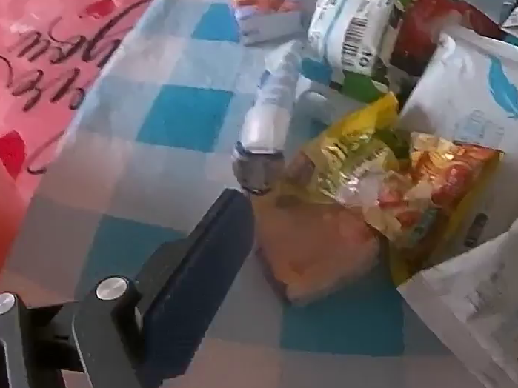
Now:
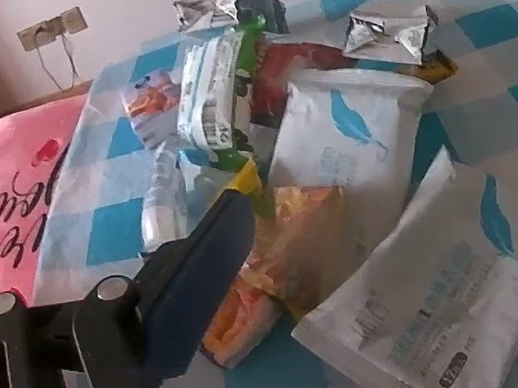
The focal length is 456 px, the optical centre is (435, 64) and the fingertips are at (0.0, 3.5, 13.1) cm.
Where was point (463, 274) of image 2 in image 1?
out of view
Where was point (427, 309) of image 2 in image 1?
out of view
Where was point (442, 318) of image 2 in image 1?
out of view
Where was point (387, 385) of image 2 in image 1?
[482, 363]
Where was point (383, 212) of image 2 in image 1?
[517, 191]
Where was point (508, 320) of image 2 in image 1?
out of view
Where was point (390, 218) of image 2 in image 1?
out of view
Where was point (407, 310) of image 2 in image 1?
out of view
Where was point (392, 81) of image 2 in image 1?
out of view
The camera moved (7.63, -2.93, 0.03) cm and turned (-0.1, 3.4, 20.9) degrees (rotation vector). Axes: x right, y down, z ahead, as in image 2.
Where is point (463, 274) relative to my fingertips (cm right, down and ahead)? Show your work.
Same point in image 1: out of view, so can't triangulate
Depth by eye ≈ 20.5 cm
Right of the camera ≈ 1.4 cm
Down from the camera ≈ 10.3 cm
Offset = (right, down, depth) - fingertips = (1.4, 10.3, 20.5) - (0.0, 3.5, 13.1) = (1.4, 6.8, 7.4) cm
Is that point where the fingertips would close? no
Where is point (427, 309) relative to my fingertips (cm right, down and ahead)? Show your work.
Same point in image 1: out of view, so can't triangulate
Depth by eye ≈ 19.0 cm
Right of the camera ≈ -0.3 cm
Down from the camera ≈ 11.5 cm
Offset = (right, down, depth) - fingertips = (-0.3, 11.5, 19.0) - (0.0, 3.5, 13.1) = (-0.3, 8.0, 5.9) cm
Is that point where the fingertips would close? no
